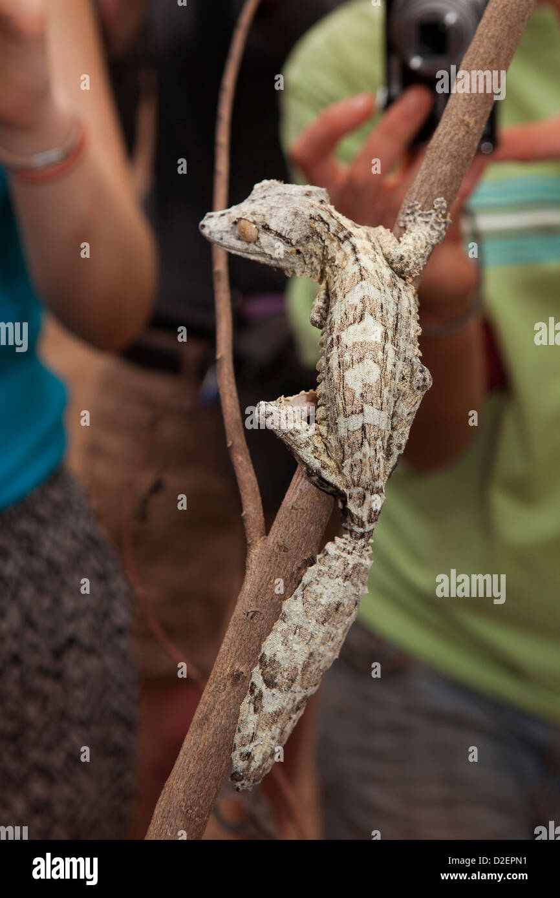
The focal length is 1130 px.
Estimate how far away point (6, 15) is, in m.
0.596
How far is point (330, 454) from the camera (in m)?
0.415
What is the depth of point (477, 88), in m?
0.420
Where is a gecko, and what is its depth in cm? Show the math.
Location: (339, 428)
Endpoints: (249, 787), (348, 221)
Size in the image = √((348 - 249)² + (787 - 221)²) = 575 px
Actual size ≈ 21.0 cm
Distance = focal length × actual size / size in the image = 1130 × 21.0 / 575 = 41.3 cm
